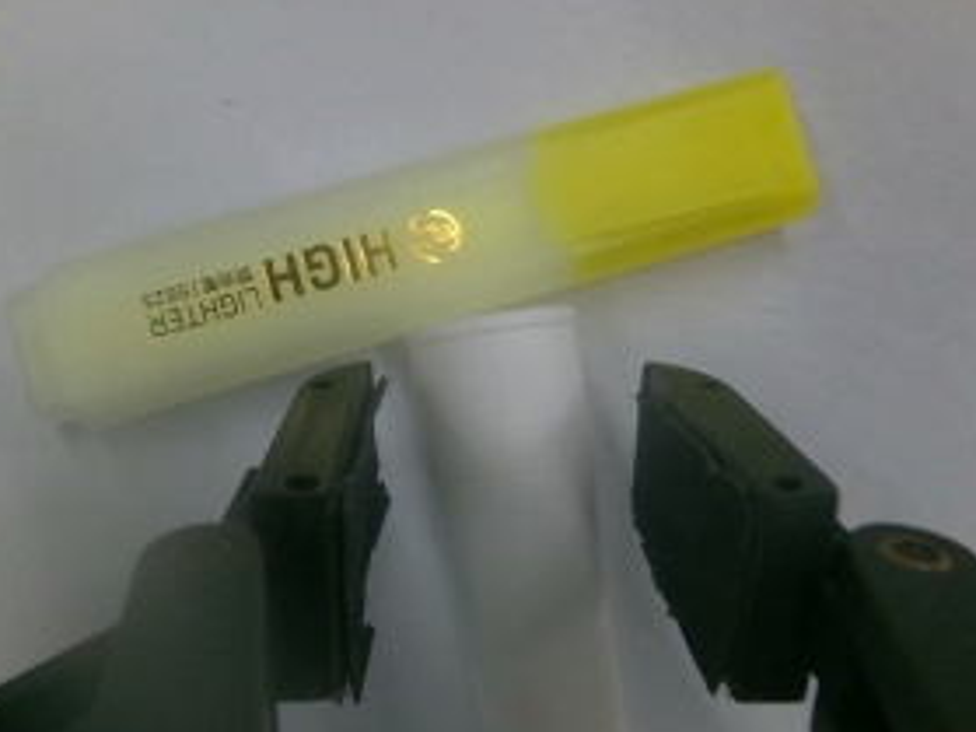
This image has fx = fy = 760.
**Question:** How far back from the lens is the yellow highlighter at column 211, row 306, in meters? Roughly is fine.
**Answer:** That's 0.11 meters.

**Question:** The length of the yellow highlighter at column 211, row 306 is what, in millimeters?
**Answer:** 118 millimeters or so.

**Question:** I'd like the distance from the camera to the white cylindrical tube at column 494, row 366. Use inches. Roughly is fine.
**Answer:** 3 inches.

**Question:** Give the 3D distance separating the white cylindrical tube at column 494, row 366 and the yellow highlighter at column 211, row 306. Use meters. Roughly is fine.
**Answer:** My estimate is 0.04 meters.

